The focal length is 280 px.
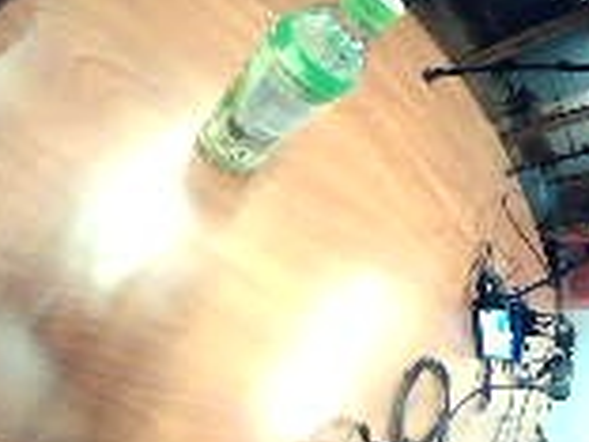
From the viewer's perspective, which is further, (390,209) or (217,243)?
(390,209)

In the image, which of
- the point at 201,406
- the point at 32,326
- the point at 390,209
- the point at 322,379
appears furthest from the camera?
the point at 390,209

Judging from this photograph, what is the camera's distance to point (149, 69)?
0.272 m

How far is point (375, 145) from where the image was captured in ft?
1.487

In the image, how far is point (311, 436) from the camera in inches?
10.23

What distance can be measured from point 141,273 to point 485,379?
70.6cm

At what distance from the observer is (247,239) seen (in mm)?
285

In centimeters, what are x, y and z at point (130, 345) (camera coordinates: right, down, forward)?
(-13.4, 9.8, 19.6)

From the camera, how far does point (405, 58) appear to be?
25.31 inches

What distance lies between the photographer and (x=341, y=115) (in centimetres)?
42.4

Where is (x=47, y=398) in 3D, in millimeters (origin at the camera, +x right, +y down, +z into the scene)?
(-193, 128, 143)

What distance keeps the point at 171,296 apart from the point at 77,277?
0.081 metres

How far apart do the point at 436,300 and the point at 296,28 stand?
0.460 metres

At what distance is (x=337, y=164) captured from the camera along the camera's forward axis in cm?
39.0

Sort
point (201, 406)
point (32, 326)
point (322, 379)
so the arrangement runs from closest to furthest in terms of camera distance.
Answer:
1. point (32, 326)
2. point (201, 406)
3. point (322, 379)

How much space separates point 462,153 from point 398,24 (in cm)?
40.9

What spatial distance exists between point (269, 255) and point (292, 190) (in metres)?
0.084

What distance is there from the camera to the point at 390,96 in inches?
20.87

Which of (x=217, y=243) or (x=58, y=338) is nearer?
(x=58, y=338)

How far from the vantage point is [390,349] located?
36.2 centimetres

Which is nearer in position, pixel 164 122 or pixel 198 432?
pixel 198 432

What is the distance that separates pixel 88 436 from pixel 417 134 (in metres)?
0.669

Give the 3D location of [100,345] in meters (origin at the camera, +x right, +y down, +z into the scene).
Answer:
(-0.155, 0.094, 0.182)
